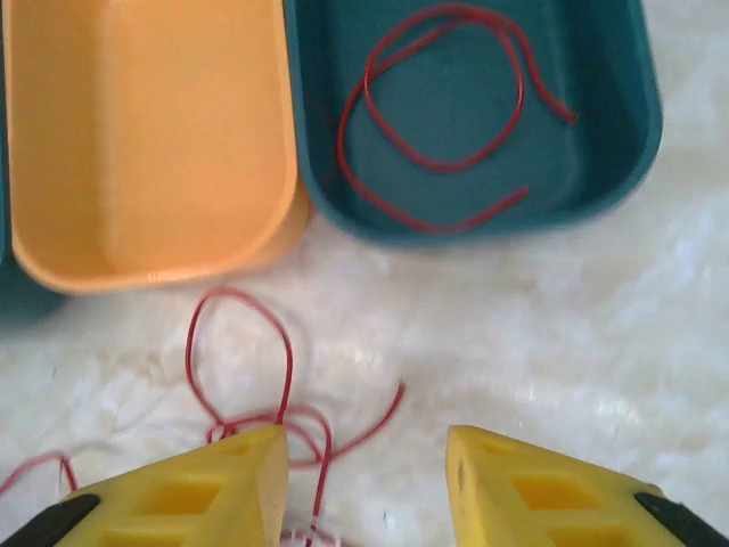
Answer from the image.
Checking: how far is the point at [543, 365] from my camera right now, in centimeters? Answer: 25.0 centimetres
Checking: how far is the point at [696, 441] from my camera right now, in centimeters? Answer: 23.4 centimetres
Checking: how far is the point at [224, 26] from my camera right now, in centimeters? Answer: 30.2 centimetres
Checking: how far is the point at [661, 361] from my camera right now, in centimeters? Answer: 24.1 centimetres
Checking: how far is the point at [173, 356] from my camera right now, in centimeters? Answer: 28.3 centimetres
